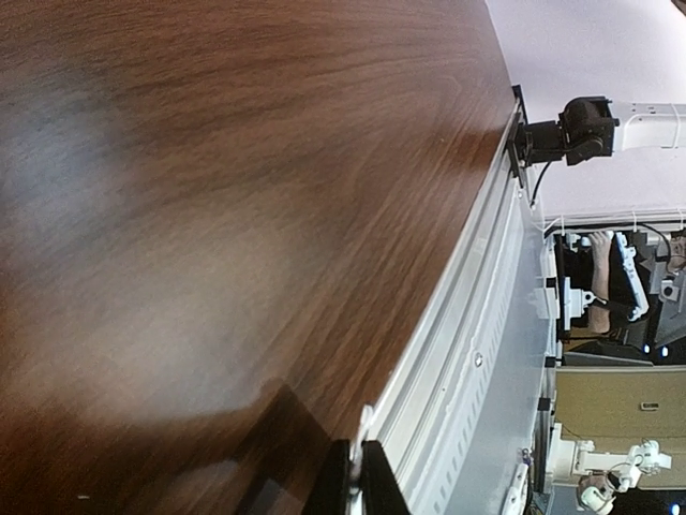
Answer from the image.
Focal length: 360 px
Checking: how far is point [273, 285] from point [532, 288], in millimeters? ~497 millimeters
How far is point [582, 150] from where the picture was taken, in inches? ~16.0 inches
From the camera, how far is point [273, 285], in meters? ~0.098 meters
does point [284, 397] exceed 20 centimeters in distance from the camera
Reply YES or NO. NO
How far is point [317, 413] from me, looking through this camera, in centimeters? ~11.1 centimeters
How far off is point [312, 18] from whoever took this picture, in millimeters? ~114 millimeters
